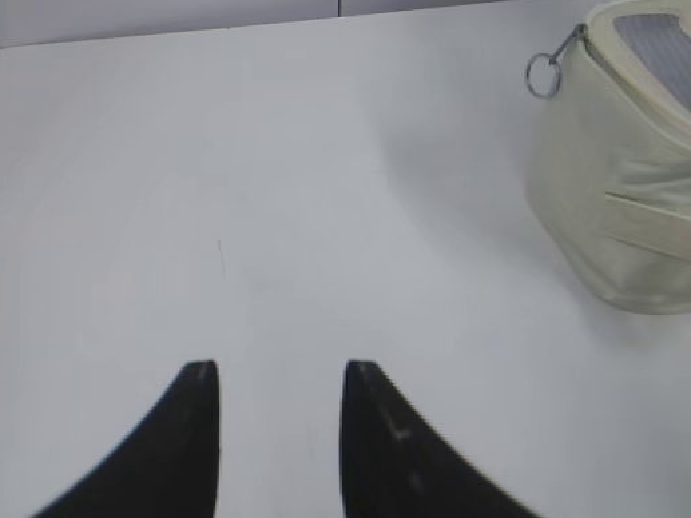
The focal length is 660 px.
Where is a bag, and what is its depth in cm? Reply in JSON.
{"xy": [624, 186], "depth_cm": 36.8}
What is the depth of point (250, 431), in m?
0.38
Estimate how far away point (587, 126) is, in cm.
38.9
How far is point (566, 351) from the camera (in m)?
0.41
